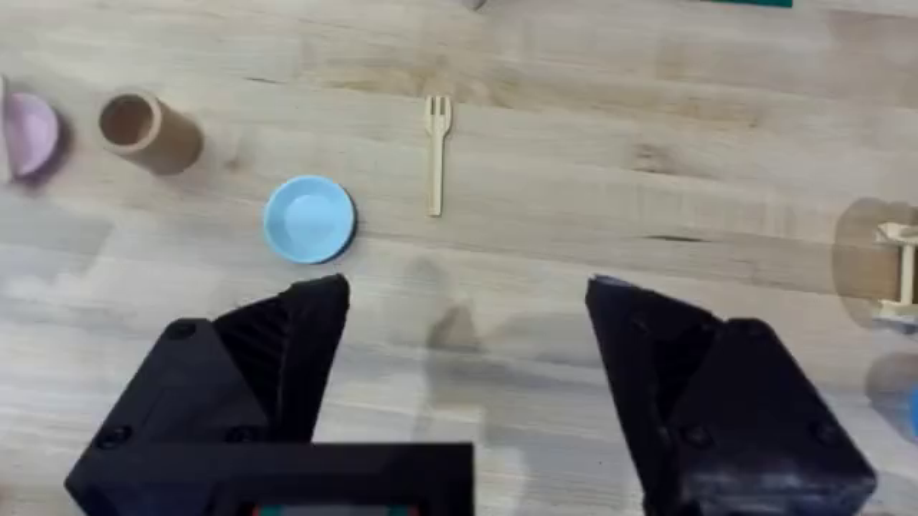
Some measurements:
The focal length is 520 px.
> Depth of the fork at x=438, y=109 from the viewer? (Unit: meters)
0.479
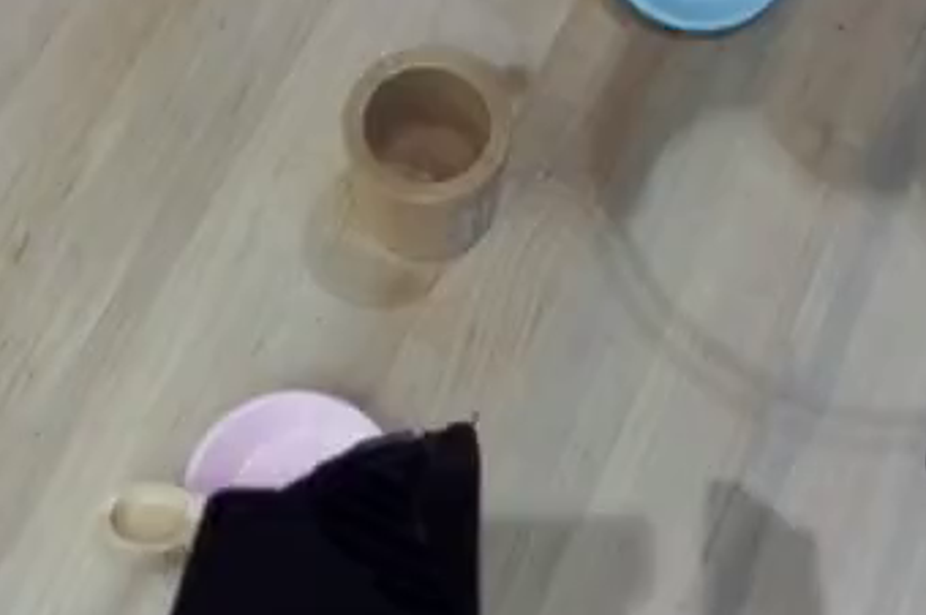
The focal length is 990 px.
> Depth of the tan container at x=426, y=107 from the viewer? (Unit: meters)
0.361
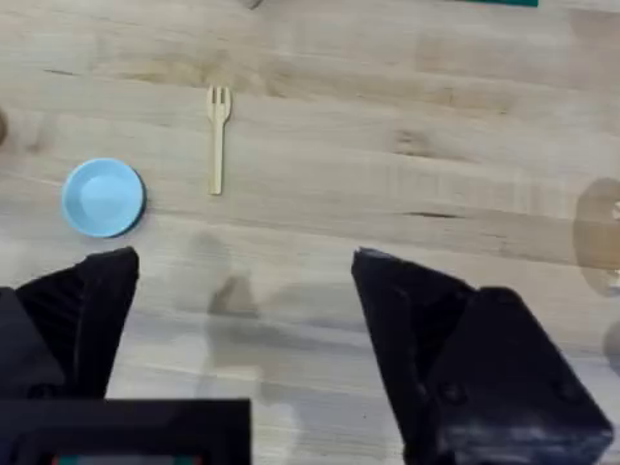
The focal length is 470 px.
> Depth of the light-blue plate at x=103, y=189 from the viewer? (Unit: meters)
0.464
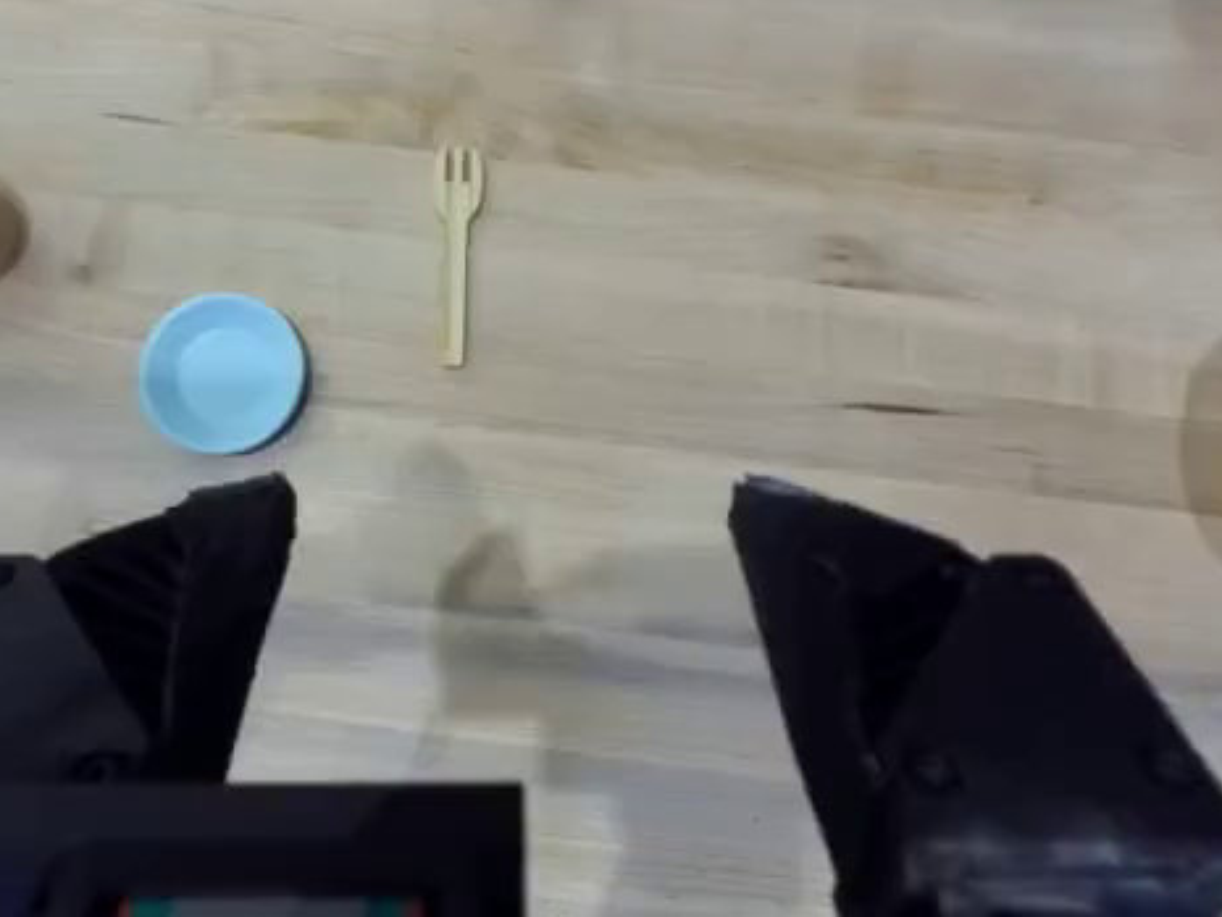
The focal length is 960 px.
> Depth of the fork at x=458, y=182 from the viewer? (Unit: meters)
0.477
